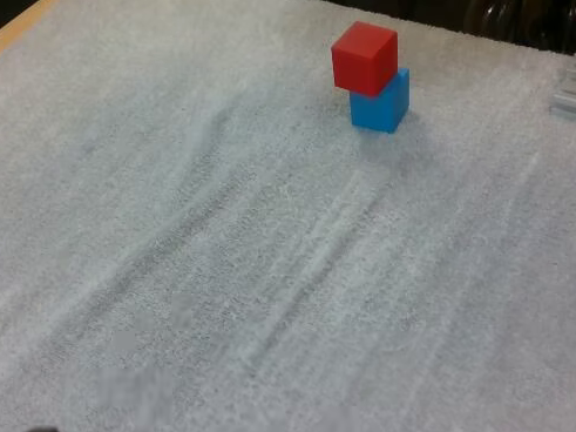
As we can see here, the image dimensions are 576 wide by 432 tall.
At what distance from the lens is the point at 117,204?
0.566 metres

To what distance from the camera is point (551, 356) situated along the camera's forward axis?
419 millimetres

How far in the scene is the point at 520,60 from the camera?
62.6 cm

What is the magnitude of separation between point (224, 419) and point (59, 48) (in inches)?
18.74

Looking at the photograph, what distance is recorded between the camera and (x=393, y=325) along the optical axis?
1.476ft

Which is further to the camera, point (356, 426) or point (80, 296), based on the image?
point (80, 296)

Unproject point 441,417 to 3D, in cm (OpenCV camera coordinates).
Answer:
(8.7, 11.4, 40.1)

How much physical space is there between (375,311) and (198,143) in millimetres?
232

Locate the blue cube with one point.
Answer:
(381, 99)

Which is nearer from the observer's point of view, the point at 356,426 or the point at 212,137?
the point at 356,426

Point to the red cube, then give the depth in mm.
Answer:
(366,58), 541 mm

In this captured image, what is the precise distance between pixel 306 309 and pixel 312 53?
30.0 centimetres

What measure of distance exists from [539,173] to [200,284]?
0.260 metres

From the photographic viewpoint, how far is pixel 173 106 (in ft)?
2.130

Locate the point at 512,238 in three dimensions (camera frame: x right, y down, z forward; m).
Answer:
(0.153, 0.016, 0.486)

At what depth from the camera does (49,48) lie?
0.745m

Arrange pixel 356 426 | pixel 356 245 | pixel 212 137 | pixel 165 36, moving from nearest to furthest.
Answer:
pixel 356 426, pixel 356 245, pixel 212 137, pixel 165 36

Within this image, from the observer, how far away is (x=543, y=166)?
0.531 m

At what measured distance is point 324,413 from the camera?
413 millimetres
